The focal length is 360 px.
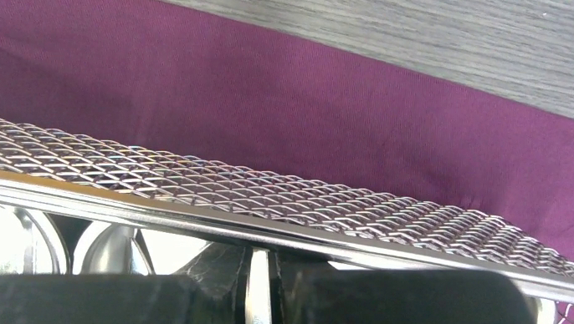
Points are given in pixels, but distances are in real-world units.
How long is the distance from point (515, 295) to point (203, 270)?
0.06 meters

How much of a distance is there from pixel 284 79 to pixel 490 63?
84 mm

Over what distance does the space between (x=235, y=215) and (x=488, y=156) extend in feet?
0.41

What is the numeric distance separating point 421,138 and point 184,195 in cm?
10.6

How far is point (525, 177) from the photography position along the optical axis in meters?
0.17

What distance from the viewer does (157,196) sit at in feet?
0.29

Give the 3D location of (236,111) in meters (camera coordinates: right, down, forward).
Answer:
(-0.020, -0.020, 0.144)

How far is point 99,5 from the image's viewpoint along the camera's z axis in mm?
127

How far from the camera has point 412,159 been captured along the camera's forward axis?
159 millimetres

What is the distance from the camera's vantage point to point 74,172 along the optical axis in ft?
0.30

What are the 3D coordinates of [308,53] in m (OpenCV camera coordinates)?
(0.008, -0.041, 0.140)

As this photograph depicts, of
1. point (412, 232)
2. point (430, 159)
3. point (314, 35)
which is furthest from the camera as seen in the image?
point (430, 159)

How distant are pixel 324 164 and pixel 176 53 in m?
0.07

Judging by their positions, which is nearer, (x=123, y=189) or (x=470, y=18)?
(x=123, y=189)

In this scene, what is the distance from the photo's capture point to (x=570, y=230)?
179mm

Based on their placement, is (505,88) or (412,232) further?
(505,88)

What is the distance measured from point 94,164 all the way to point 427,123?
0.417 ft

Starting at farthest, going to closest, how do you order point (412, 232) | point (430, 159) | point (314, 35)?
point (430, 159) → point (314, 35) → point (412, 232)

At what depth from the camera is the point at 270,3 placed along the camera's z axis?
5.28 inches

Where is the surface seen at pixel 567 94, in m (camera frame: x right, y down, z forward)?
(0.118, -0.028, 0.158)

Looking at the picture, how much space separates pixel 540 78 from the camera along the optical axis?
155mm

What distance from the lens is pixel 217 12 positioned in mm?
133

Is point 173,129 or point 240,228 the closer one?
point 240,228
